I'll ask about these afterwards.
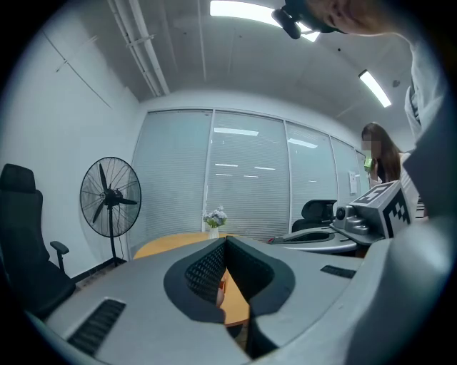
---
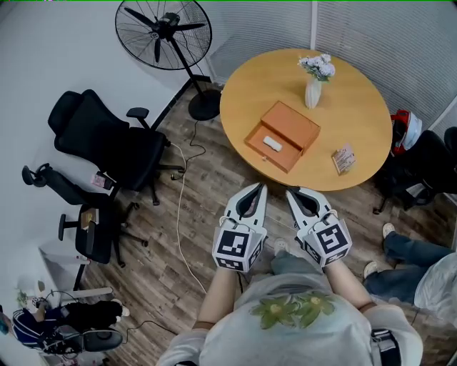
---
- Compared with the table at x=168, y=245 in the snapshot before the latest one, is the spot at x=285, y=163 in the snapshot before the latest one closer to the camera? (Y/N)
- N
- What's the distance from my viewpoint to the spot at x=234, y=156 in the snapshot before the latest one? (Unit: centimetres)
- 132 centimetres
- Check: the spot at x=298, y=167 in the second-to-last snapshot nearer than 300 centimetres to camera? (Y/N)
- Y
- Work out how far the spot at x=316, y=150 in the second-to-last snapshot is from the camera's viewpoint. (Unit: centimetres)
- 148 centimetres
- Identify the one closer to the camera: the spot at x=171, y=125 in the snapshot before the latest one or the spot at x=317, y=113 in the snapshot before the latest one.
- the spot at x=171, y=125 in the snapshot before the latest one
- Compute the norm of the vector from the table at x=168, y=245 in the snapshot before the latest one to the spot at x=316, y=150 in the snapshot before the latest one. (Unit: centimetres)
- 233 centimetres
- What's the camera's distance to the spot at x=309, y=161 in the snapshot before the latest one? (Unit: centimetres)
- 143 centimetres
